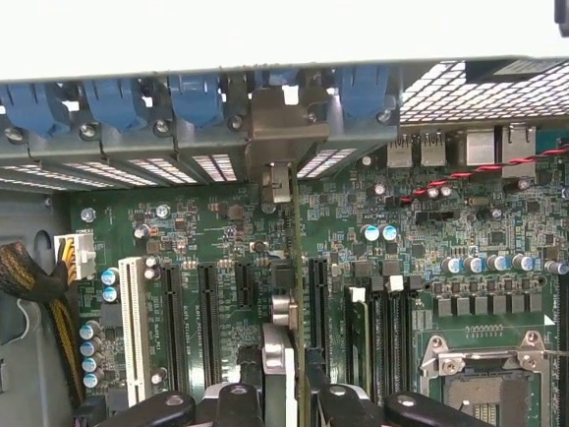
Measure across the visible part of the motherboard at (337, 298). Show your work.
True size ≈ 27.4 cm
Edges: (79, 293), (559, 303)
Apparent size = √((559 − 79)² + (303 − 293)²) = 480 px
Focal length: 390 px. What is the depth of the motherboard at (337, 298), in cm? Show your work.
Depth = focal length × true size ÷ apparent size = 390 × 27.4 ÷ 480 = 22.3 cm
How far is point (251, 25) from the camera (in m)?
0.06
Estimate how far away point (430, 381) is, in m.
0.22
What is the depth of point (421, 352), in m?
0.22
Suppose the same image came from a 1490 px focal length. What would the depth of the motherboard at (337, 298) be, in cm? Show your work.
Depth = focal length × true size ÷ apparent size = 1490 × 27.4 ÷ 480 = 85.1 cm
